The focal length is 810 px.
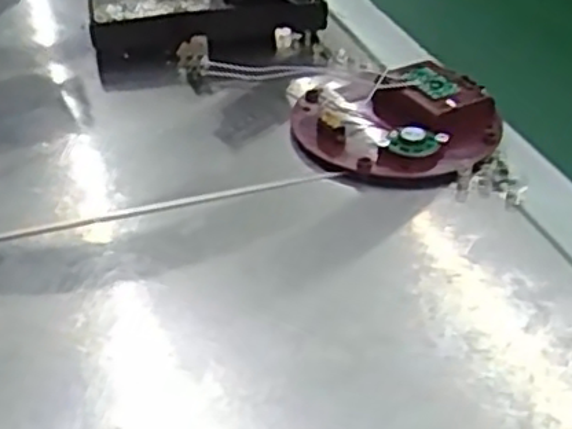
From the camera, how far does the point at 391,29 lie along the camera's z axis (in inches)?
23.86

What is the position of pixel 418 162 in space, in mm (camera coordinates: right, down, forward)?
(72, -28, 442)

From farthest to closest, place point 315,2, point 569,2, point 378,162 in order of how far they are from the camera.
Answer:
1. point 569,2
2. point 315,2
3. point 378,162

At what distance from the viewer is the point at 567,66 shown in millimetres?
1068

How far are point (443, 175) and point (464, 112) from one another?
1.94 inches

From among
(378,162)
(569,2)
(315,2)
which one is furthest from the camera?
(569,2)

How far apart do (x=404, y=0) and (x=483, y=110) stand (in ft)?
2.186

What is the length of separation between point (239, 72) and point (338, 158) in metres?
0.121

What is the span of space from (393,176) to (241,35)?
0.686 feet

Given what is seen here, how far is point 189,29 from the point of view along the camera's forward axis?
0.558m

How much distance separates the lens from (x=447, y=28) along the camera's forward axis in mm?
1134

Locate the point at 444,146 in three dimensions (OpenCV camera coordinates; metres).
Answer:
(0.087, -0.038, 0.446)

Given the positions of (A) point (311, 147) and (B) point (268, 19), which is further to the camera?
(B) point (268, 19)

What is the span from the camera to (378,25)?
614 millimetres

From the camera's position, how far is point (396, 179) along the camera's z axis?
43.6cm

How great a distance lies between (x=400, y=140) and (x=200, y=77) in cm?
15.3

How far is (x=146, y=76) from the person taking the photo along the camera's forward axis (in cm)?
55.2

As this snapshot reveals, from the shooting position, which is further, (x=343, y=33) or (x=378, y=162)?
(x=343, y=33)

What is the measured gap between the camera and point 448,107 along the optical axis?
46.1 cm

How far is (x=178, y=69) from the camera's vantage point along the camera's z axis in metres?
0.544

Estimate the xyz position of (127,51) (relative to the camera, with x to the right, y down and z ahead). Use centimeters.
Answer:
(-10.7, -11.0, 55.6)

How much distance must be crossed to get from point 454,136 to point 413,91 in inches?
1.76

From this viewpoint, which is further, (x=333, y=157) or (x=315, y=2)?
(x=315, y=2)
